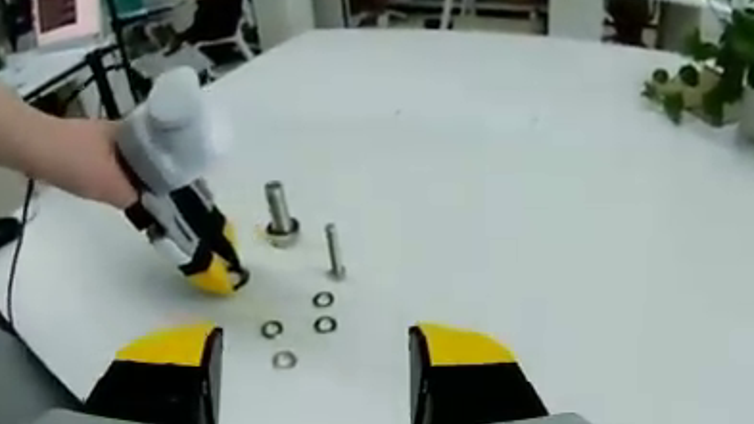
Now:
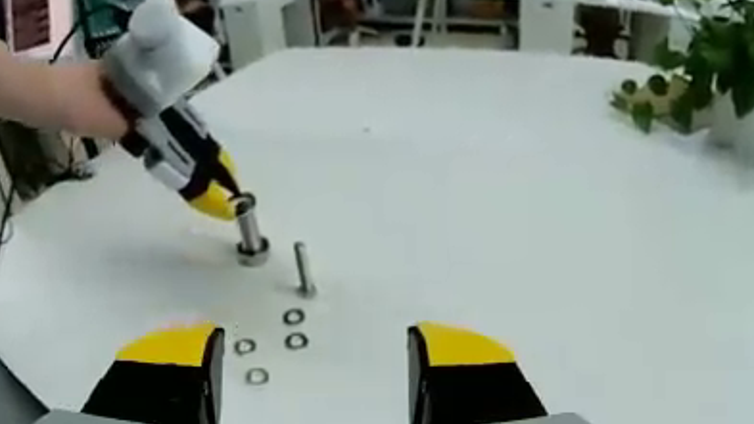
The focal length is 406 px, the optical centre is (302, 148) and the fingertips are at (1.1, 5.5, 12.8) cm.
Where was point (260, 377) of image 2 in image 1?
[286, 361]
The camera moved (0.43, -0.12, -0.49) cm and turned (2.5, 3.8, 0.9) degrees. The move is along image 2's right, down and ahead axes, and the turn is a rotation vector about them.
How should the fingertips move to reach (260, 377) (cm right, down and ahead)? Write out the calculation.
Same point in image 1: (286, 361)
Lens distortion: too large to triangulate
Depth by eye ≈ 28.4 cm
Right of the camera ≈ -3.4 cm
Down from the camera ≈ 18.2 cm
From the fingertips = (right, down, depth) - fingertips = (-3.4, 18.2, 28.4) - (1.1, 5.5, 12.8) = (-4.5, 12.7, 15.6) cm
Between the fingers? no
